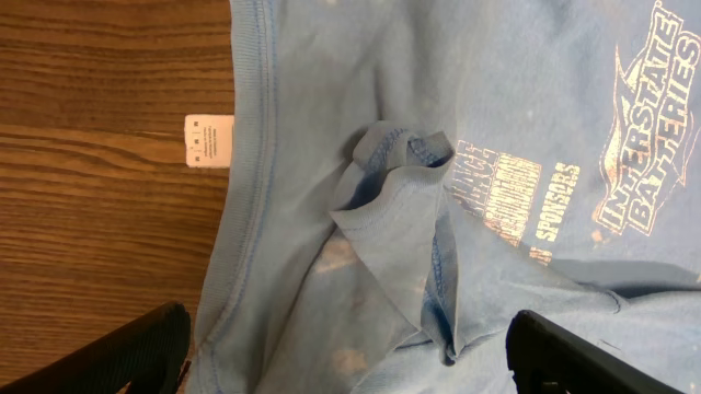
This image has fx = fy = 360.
<question>I need the distance from the fingertips to the T-shirt at x=480, y=208. Answer in millimetres. No need to be exact. Write numbers in words.</question>
<answer>one hundred twenty-four millimetres</answer>
